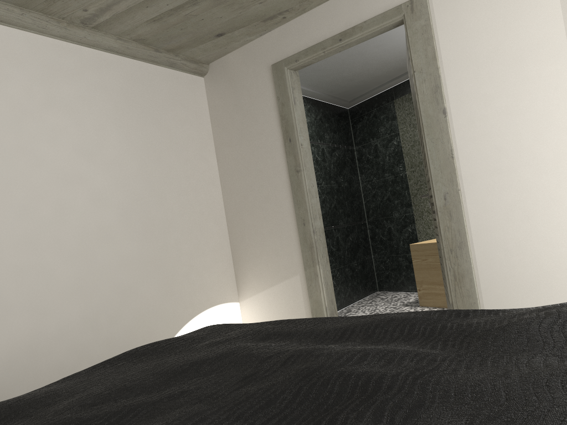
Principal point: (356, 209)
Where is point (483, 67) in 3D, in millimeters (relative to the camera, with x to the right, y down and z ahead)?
(802, -890, 3050)

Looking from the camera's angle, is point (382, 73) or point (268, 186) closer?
point (268, 186)

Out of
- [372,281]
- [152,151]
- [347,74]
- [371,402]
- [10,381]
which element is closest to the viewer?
[371,402]

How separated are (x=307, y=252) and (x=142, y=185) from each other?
55.2 inches

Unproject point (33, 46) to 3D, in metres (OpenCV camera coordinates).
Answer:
(-2.15, -1.08, 3.22)

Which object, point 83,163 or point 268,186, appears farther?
point 268,186

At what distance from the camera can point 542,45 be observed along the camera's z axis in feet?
9.47

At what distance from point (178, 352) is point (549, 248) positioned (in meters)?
2.23

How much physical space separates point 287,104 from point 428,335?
305cm

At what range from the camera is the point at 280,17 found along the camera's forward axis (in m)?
3.83

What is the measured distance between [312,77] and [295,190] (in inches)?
83.8

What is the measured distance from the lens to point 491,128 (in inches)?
120

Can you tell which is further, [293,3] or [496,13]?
[293,3]

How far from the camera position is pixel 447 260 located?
3.24 meters

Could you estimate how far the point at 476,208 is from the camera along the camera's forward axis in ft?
10.2

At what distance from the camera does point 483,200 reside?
3094 millimetres

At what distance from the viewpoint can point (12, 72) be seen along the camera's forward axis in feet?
10.1

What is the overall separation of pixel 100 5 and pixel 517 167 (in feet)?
9.58

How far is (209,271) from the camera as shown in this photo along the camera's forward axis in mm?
4307

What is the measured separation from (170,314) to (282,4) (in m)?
2.57

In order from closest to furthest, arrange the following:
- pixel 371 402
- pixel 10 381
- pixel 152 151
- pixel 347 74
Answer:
pixel 371 402 → pixel 10 381 → pixel 152 151 → pixel 347 74

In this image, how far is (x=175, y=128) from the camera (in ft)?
13.8

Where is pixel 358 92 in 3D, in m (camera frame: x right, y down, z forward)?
(0.04, -1.59, 6.60)
